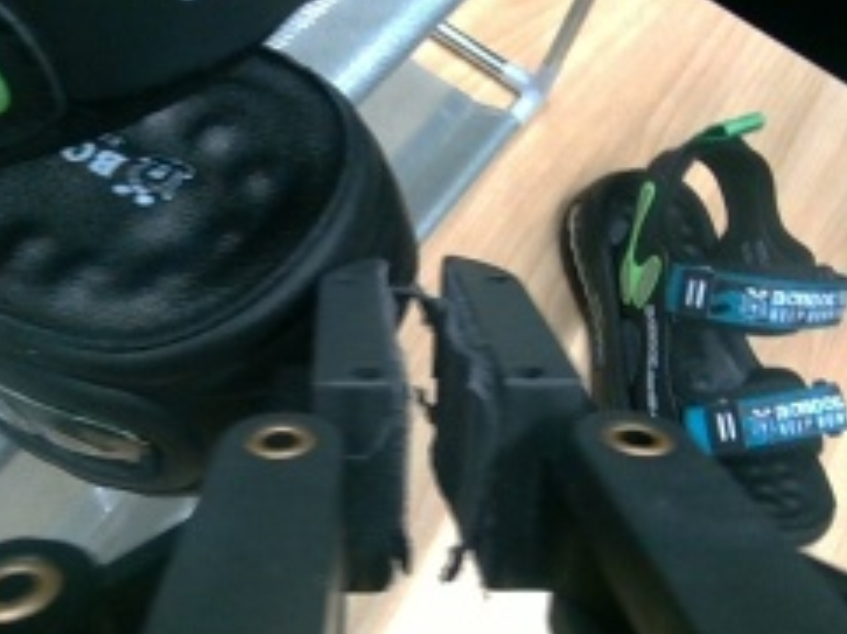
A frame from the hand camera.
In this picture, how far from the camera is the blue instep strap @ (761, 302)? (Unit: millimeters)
About 283 mm from the camera.
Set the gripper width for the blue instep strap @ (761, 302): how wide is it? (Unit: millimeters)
My estimate is 21 mm.
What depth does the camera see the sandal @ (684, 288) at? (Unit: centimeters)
Around 29.5 cm.
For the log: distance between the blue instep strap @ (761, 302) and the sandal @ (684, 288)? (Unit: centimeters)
roughly 2.7 cm
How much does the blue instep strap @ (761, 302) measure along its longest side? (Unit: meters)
0.067 m or so.
